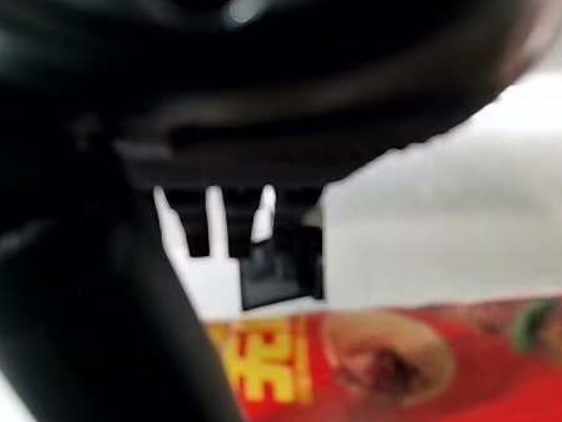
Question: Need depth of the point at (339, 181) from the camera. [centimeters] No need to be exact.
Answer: 8cm.

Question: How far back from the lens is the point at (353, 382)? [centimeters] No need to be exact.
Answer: 10cm.

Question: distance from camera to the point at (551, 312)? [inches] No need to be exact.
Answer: 5in.

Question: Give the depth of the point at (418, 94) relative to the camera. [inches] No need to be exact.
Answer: 2in.

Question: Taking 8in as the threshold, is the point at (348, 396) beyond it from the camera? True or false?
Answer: False.

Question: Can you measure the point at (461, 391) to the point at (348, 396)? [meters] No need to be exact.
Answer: 0.03m.

